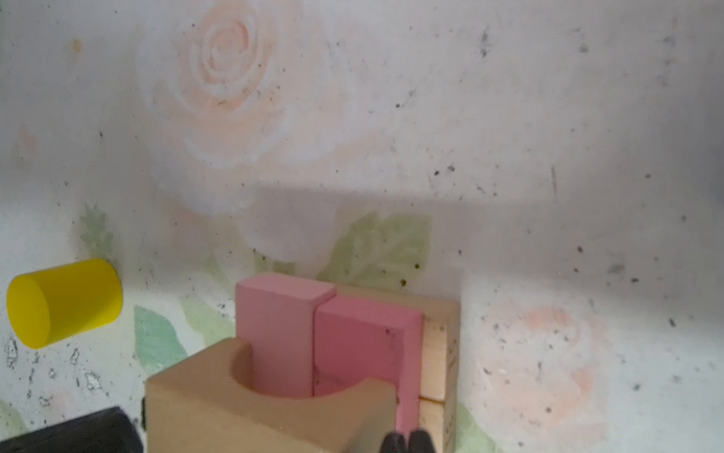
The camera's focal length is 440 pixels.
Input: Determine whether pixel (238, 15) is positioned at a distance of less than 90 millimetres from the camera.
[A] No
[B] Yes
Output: [A] No
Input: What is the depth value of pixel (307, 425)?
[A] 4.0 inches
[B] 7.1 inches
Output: [A] 4.0 inches
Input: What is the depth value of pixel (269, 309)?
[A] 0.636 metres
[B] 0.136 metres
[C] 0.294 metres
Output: [B] 0.136 metres
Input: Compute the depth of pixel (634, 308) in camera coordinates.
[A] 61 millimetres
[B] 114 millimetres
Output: [B] 114 millimetres
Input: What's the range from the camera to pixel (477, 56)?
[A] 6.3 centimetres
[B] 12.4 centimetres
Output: [B] 12.4 centimetres
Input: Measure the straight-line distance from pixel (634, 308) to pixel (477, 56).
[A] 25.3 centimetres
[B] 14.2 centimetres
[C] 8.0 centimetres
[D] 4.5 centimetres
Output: [C] 8.0 centimetres
